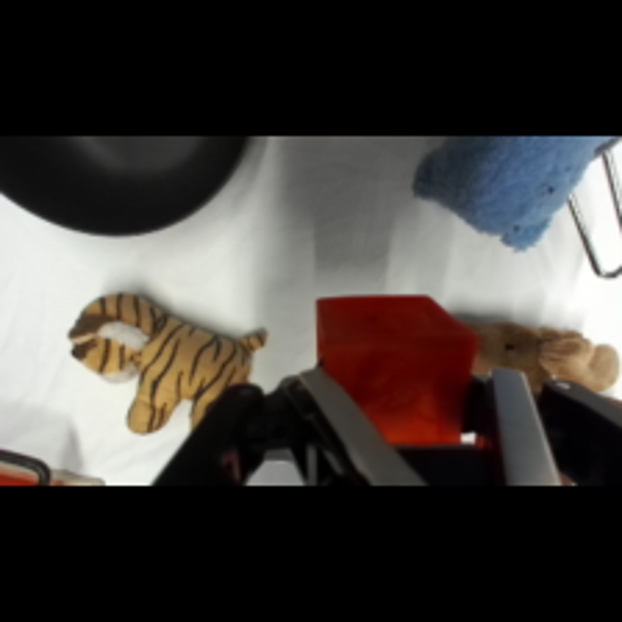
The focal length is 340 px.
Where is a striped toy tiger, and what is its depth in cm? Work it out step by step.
Pixel: (156, 356)
Edges: (138, 433), (173, 315)
Size in pixels = sqrt((173 - 138)^2 + (433 - 315)^2) = 123 px
Real size: about 8.6 cm
Depth = focal length * real size / size in pixels = 340 * 8.6 / 123 = 23.8 cm
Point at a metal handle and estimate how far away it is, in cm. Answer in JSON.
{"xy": [584, 237], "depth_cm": 23.2}
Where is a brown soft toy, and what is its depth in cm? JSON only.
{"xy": [548, 354], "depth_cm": 25.1}
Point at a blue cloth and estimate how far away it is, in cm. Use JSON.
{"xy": [520, 184], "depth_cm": 16.8}
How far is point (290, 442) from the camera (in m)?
0.10
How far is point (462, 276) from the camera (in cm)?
27.9
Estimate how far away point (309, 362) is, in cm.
29.7
